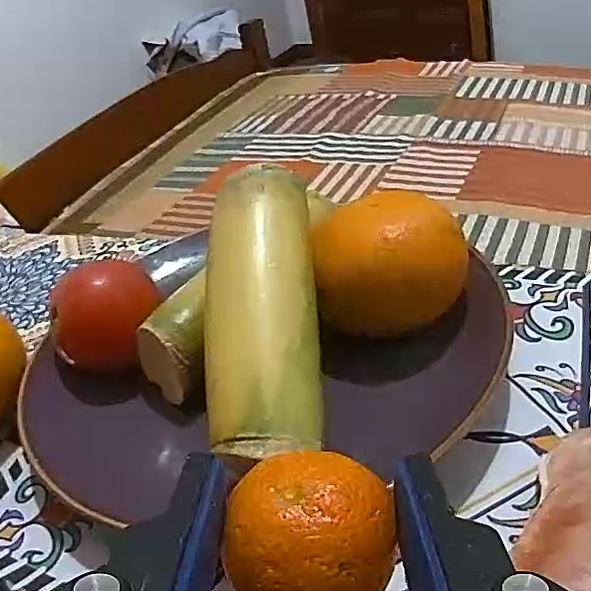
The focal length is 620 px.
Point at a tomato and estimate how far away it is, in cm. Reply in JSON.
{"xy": [102, 304], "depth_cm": 22.9}
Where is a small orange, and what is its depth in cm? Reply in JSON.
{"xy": [307, 537], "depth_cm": 10.6}
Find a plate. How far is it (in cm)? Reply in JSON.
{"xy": [108, 443], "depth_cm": 21.6}
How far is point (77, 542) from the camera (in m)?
0.197
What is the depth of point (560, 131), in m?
0.848
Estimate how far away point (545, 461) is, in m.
0.184
